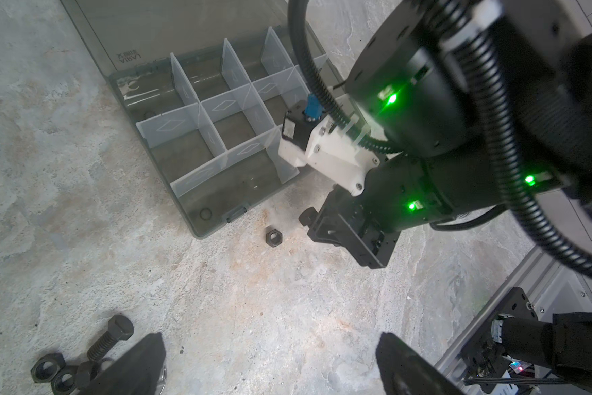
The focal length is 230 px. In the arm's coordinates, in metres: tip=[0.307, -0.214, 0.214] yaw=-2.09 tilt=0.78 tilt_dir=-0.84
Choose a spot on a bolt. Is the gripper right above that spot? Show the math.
Bolt: at (119, 331)
Going straight down, the gripper lands at: (219, 301)
Error right in the image ≈ -0.101 m
Error up in the image ≈ -0.023 m
Image right, in the arm's axes = (cos(yaw), sin(yaw)) = (cos(-2.09), sin(-2.09)) = (-0.496, -0.868)
Image up, in the arm's axes = (-sin(yaw), cos(yaw)) = (0.868, -0.496)
Move = error right × image right + error up × image up = -0.101 × (-0.496, -0.868) + (-0.023) × (0.868, -0.496) = (0.030, 0.099) m
Target = tip + move = (0.307, -0.214) + (0.030, 0.099) = (0.337, -0.115) m
Distance to move = √(0.030² + 0.099²) = 0.103 m
Lined up (within 0.02 m)? 0.103 ≥ 0.02, so no
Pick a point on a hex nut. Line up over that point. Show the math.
Hex nut: at (51, 363)
Going straight down, the gripper lands at: (219, 301)
Error right in the image ≈ -0.161 m
Error up in the image ≈ -0.049 m
Image right, in the arm's axes = (cos(yaw), sin(yaw)) = (cos(-2.09), sin(-2.09)) = (-0.496, -0.868)
Image up, in the arm's axes = (-sin(yaw), cos(yaw)) = (0.868, -0.496)
Move = error right × image right + error up × image up = -0.161 × (-0.496, -0.868) + (-0.049) × (0.868, -0.496) = (0.037, 0.164) m
Target = tip + move = (0.307, -0.214) + (0.037, 0.164) = (0.344, -0.050) m
Distance to move = √(0.037² + 0.164²) = 0.168 m
Already lined up (within 0.02 m)? 0.168 ≥ 0.02, so no
